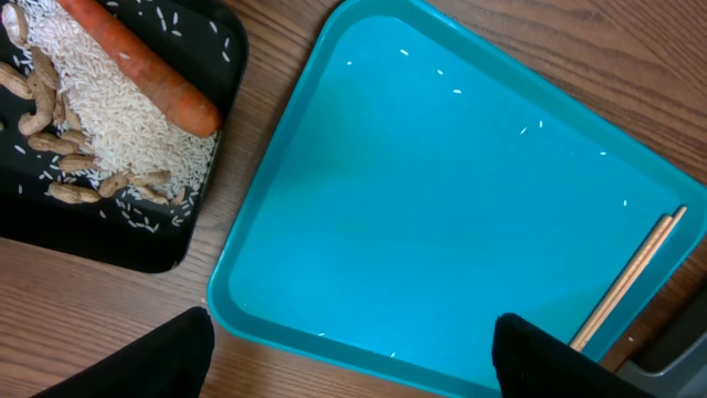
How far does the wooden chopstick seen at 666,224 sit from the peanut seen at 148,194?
19 inches
